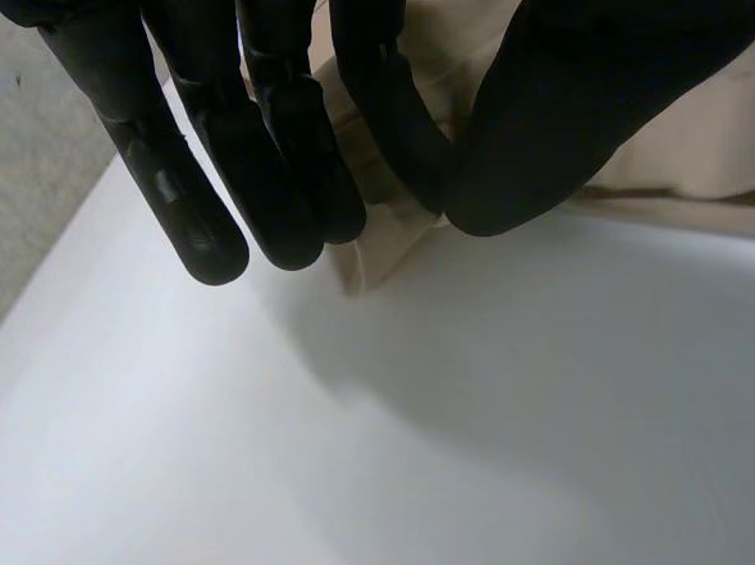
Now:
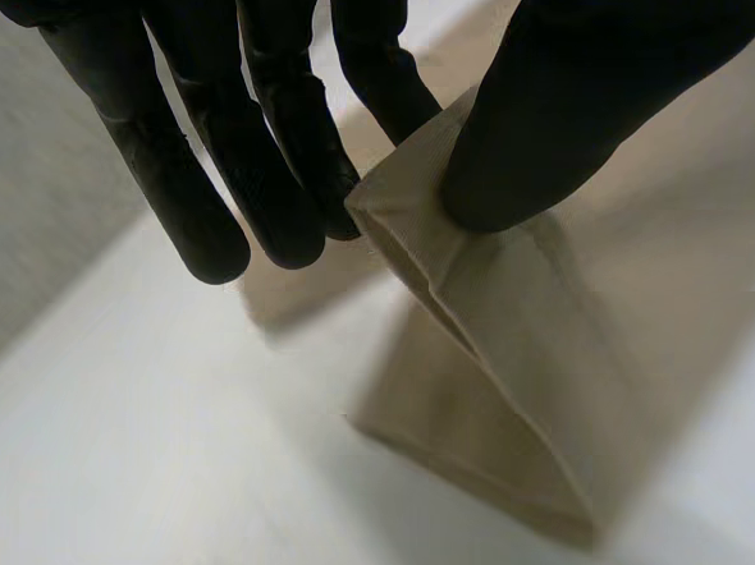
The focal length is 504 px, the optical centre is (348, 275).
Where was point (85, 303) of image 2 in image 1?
[95, 234]
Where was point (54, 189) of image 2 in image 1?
[16, 70]
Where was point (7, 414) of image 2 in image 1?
[14, 405]
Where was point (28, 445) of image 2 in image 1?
[46, 455]
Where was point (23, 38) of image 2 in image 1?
out of view
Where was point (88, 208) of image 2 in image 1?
[75, 97]
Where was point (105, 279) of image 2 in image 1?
[117, 196]
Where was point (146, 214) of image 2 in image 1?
hidden
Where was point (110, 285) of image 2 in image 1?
[126, 203]
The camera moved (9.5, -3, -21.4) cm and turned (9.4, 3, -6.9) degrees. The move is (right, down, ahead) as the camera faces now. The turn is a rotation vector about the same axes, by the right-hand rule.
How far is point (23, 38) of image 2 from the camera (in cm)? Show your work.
In image 1: out of view, so can't triangulate
Depth by eye ≈ 60.8 cm
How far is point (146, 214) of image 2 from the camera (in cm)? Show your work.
In image 1: hidden, so can't triangulate
Depth by eye ≈ 73.2 cm
